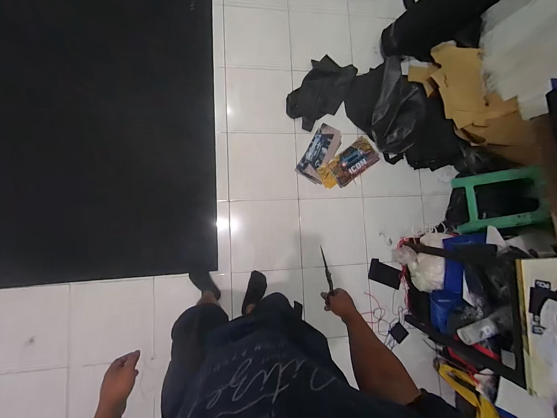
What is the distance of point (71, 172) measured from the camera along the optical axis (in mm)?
1668

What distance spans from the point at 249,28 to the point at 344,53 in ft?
1.984

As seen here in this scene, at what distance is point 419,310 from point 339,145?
3.468ft

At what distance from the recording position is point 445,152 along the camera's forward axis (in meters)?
1.473

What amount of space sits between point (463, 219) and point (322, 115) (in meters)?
1.074

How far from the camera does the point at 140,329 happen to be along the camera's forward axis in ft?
3.948

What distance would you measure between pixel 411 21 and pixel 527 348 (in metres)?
1.674

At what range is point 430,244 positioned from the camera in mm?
1261

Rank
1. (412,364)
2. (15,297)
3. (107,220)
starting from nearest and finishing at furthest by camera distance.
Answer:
1. (15,297)
2. (412,364)
3. (107,220)

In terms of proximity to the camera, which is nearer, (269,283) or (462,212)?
(269,283)

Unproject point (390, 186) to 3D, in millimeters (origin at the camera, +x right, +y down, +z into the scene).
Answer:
(707, -141, 1475)

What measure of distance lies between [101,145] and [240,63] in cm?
121.0

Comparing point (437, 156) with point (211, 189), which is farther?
point (437, 156)

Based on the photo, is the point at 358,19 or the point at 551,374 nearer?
the point at 551,374

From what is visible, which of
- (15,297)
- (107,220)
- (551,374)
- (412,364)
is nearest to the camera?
(551,374)

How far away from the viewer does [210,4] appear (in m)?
1.405

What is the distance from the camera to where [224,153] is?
1.346 metres

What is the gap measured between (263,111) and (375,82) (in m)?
0.671

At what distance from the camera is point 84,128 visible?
171.0cm

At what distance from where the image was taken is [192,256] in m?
1.299

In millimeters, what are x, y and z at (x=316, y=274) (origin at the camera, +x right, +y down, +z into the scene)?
(214, 374, 1334)

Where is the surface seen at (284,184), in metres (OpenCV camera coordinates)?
(0.038, -0.144, 1.383)

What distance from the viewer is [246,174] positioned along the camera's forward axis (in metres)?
1.373
